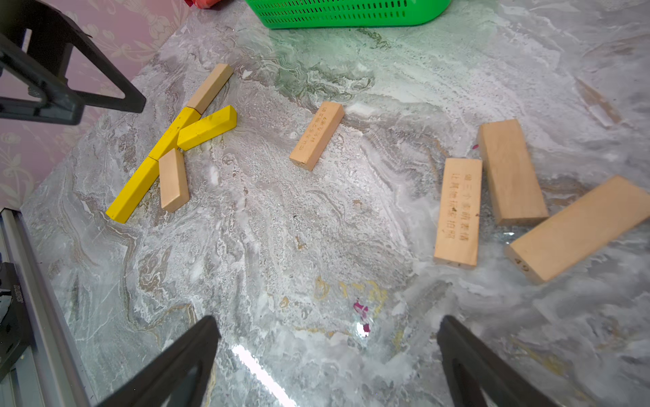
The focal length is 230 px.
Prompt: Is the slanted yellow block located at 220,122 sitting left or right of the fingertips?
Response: left

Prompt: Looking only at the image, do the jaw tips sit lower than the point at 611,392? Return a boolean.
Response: false

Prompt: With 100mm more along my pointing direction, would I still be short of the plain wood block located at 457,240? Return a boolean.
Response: false

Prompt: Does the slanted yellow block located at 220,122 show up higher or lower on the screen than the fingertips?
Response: higher

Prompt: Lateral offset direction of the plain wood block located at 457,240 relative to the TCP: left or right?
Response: right

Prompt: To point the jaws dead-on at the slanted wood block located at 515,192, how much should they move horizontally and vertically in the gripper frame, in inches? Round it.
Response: right by 5in; up by 1in

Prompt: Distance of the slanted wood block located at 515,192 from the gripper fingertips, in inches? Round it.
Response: 6in

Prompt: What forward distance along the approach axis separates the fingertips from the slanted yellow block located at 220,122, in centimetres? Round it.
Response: 26cm

